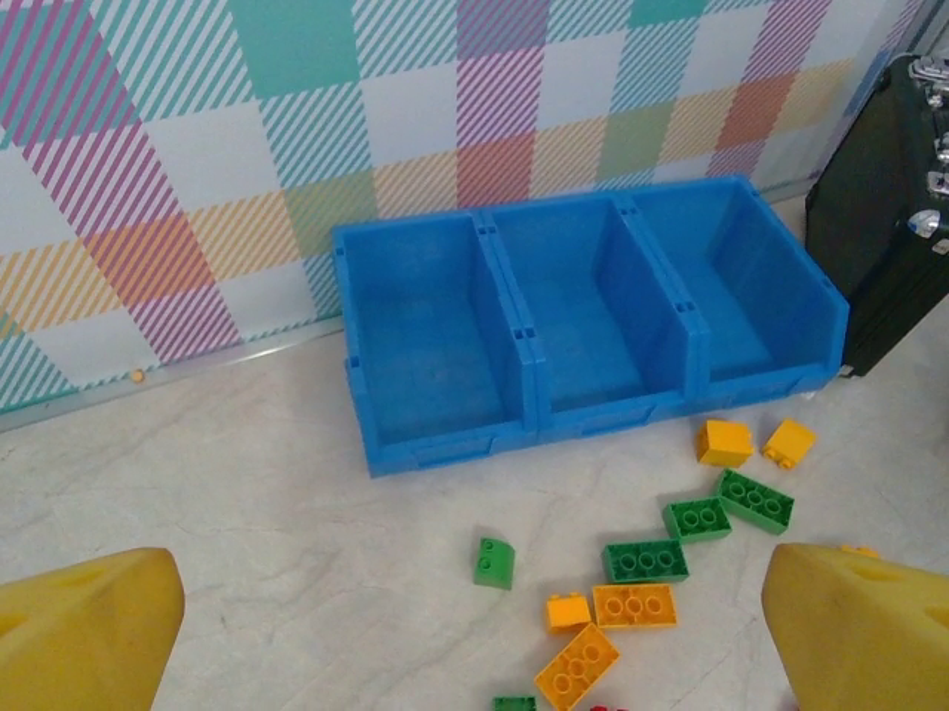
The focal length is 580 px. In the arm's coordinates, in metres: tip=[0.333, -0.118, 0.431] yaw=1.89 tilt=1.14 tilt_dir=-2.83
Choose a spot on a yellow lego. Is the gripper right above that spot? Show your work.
Yellow lego: at (587, 658)
Spot straight below the gripper: below the picture
Offset right in the picture ~ 0.100 m
Offset up in the picture ~ 0.067 m
Picture right, in the arm's axes = (cos(yaw), sin(yaw)) = (cos(1.89), sin(1.89)) = (-0.314, 0.949)
Picture up, in the arm's axes = (-sin(yaw), cos(yaw)) = (-0.949, -0.314)
Move = offset right * picture right + offset up * picture up = 0.100 * (-0.314, 0.949) + 0.067 * (-0.949, -0.314) = (-0.095, 0.074) m
Goal = tip + move = (0.333, -0.118) + (-0.095, 0.074) = (0.238, -0.044) m
Length of the move = sqrt((-0.095)**2 + 0.074**2) = 0.120 m
Lined up (within 0.02 m)? 0.120 >= 0.02, so no
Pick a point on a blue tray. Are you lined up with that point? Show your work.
Blue tray: at (522, 325)
Spot straight below the gripper: below the picture
Offset right in the picture ~ 0.057 m
Offset up in the picture ~ 0.315 m
Picture right, in the arm's axes = (cos(yaw), sin(yaw)) = (cos(1.89), sin(1.89)) = (-0.314, 0.949)
Picture up, in the arm's axes = (-sin(yaw), cos(yaw)) = (-0.949, -0.314)
Move = offset right * picture right + offset up * picture up = 0.057 * (-0.314, 0.949) + 0.315 * (-0.949, -0.314) = (-0.317, -0.045) m
Goal = tip + move = (0.333, -0.118) + (-0.317, -0.045) = (0.016, -0.163) m
Length of the move = sqrt((-0.317)**2 + (-0.045)**2) = 0.320 m
Lined up (within 0.02 m)? 0.320 >= 0.02, so no
